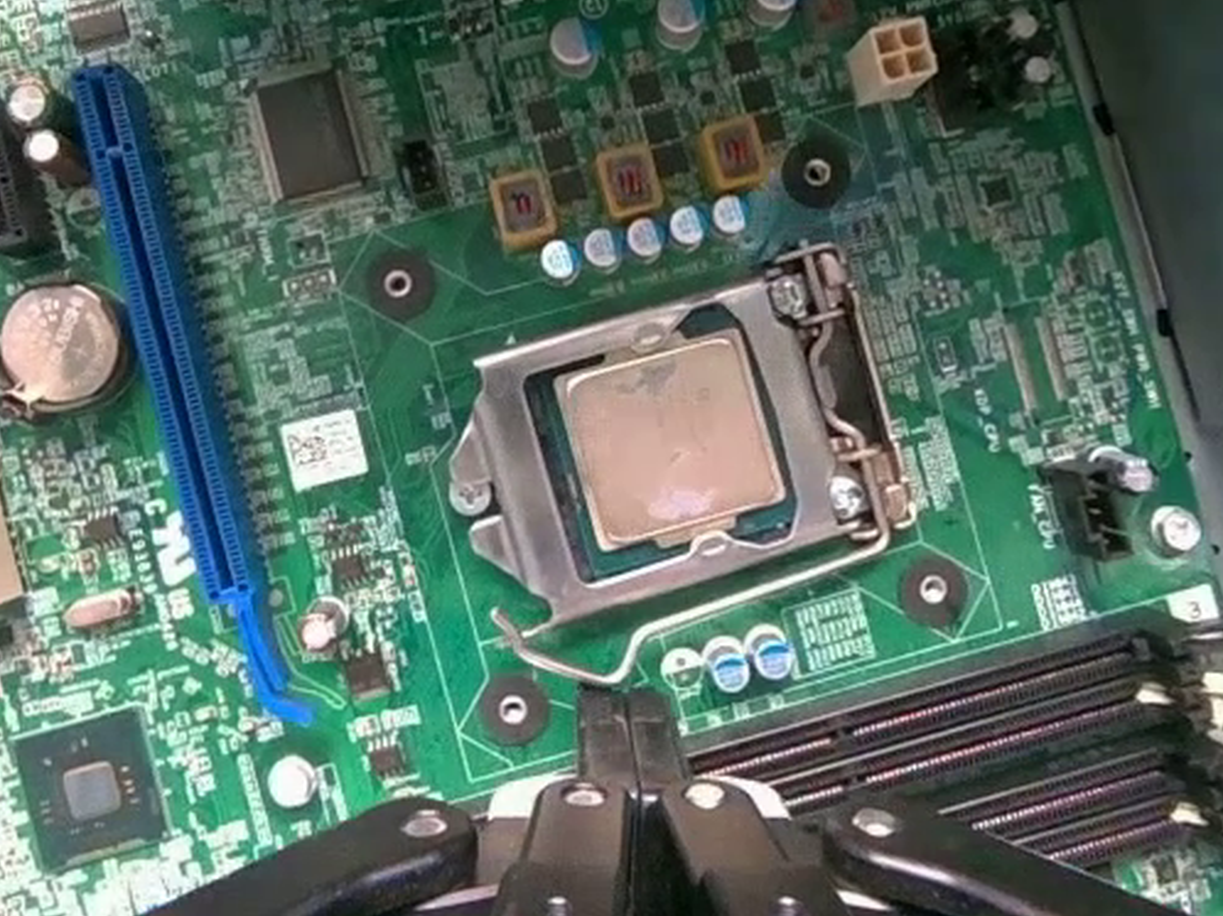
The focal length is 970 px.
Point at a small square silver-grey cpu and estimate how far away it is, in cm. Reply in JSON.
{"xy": [666, 450], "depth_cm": 15.9}
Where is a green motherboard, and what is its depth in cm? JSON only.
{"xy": [401, 551], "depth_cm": 16.4}
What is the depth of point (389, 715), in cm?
16.3
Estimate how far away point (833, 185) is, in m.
0.168
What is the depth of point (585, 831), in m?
0.104
